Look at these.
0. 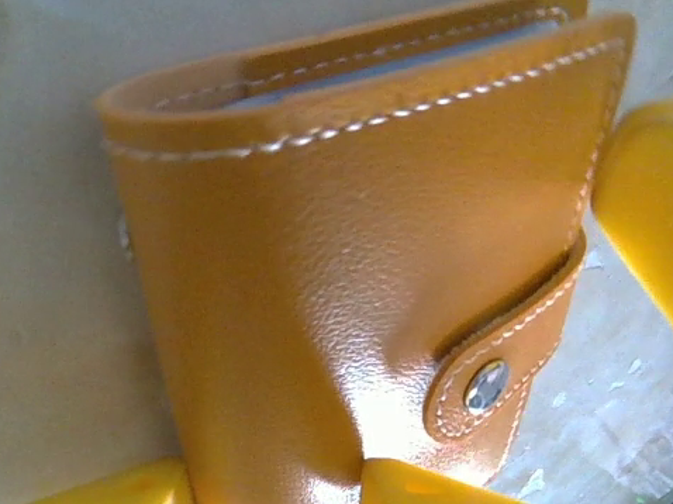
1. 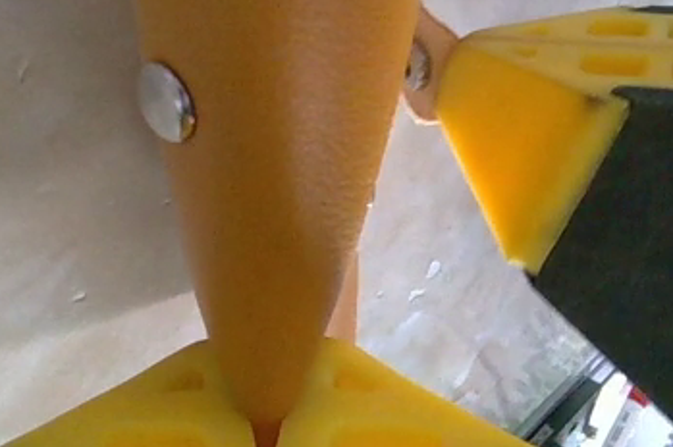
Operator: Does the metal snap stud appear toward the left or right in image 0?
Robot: right
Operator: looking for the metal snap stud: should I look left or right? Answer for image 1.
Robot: left
